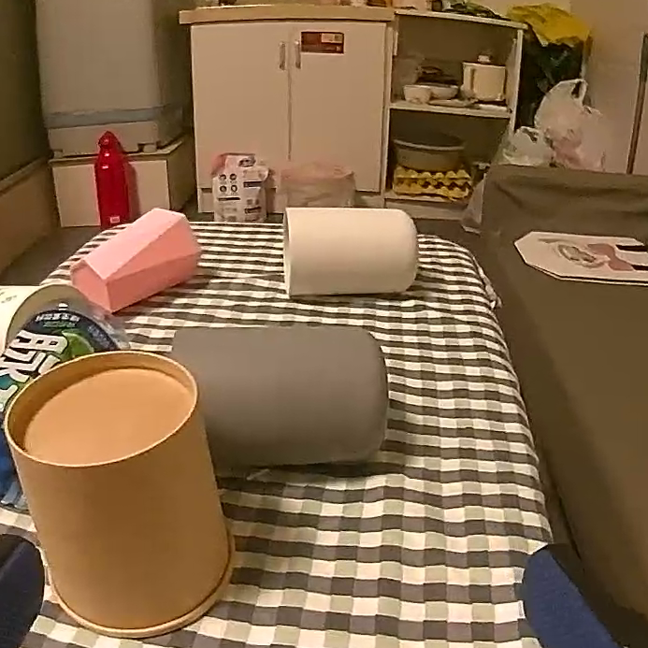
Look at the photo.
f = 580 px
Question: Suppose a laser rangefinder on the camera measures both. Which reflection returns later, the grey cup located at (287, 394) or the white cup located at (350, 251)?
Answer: the white cup

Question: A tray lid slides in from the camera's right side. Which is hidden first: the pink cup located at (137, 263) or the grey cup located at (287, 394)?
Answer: the grey cup

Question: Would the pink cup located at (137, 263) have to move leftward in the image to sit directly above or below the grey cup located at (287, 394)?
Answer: no

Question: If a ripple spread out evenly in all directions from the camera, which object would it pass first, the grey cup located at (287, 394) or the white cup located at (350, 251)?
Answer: the grey cup

